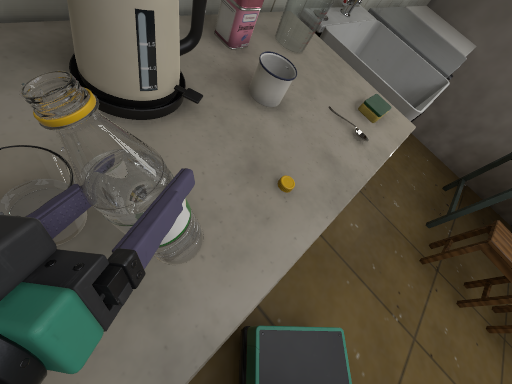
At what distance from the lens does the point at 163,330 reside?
27.3 centimetres

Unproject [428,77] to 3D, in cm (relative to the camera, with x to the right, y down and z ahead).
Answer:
(86.5, -57.4, 118.4)

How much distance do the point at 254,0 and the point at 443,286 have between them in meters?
2.065

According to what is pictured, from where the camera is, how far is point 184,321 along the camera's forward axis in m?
0.284

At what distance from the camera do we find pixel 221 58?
1.882 ft

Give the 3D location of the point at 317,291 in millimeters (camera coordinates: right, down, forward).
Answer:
(339, 548, 1300)

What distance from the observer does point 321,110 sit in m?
0.622

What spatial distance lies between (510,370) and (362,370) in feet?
3.886

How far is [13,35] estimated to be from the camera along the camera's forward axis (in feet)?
1.288

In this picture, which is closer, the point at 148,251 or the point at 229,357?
the point at 148,251

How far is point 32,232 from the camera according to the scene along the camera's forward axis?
0.107m

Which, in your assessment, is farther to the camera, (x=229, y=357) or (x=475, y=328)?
(x=475, y=328)

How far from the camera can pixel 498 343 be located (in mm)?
1594

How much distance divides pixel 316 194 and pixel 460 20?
267.8 centimetres

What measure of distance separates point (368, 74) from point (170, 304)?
96.6cm

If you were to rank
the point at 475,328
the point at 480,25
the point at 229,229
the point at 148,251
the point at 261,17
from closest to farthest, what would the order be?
the point at 148,251 < the point at 229,229 < the point at 261,17 < the point at 475,328 < the point at 480,25

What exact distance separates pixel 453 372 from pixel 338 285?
0.829m

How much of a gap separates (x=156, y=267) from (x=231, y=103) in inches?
14.18

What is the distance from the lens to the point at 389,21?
1325 mm

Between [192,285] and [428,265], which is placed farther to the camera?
[428,265]

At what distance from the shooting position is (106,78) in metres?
0.345

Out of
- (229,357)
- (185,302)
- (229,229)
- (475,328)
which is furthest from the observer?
(475,328)

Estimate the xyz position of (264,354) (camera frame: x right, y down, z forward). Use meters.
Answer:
(0.030, 0.579, 0.841)
